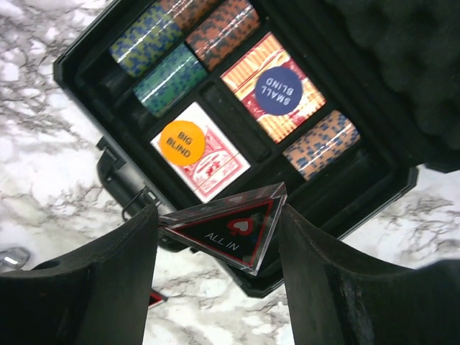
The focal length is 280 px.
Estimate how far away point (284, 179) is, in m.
0.319
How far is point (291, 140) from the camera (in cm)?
29.6
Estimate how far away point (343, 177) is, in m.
0.315
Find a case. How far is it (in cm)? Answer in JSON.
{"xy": [381, 59], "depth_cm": 24.4}
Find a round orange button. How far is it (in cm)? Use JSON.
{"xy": [182, 141], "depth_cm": 29.7}
